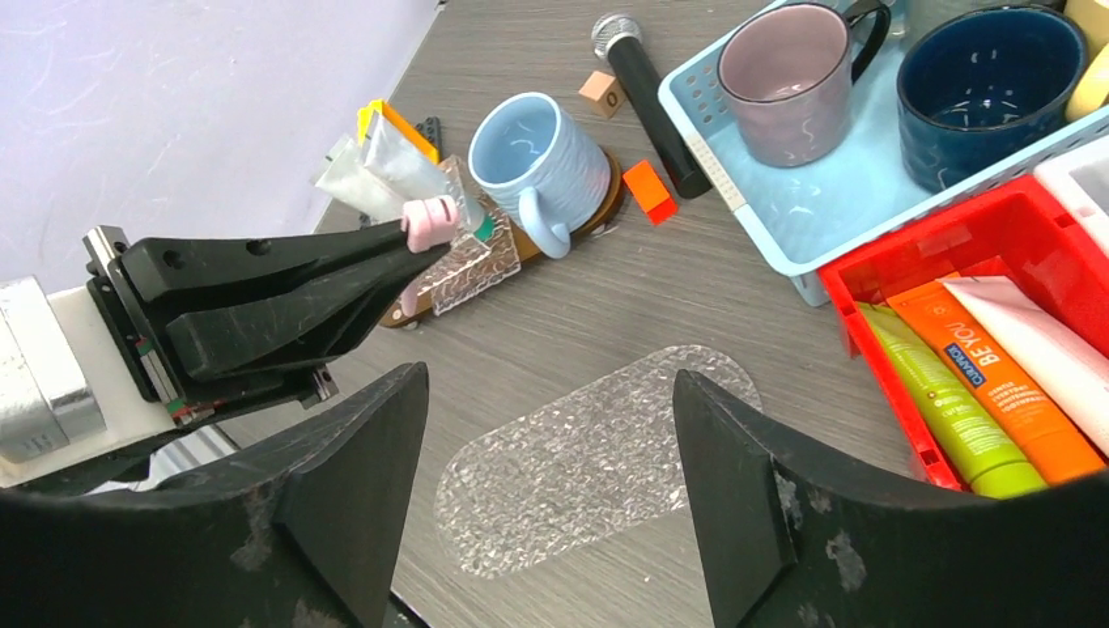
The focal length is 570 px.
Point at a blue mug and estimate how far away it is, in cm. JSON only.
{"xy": [540, 169], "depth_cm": 44.3}
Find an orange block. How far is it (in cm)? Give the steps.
Position in the image: (641, 177)
Opposite edges: (633, 166), (667, 217)
Span in the image = sqrt((667 - 633)**2 + (217 - 166)**2) = 61 px
True span ~ 5.7 cm
Distance from the camera = focal length * true span / span in the image = 570 * 5.7 / 61 = 53.3 cm
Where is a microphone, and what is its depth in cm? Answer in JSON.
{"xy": [617, 33], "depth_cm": 55.3}
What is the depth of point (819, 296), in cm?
39.5
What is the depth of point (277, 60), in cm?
74.0
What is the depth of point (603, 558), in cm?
42.1
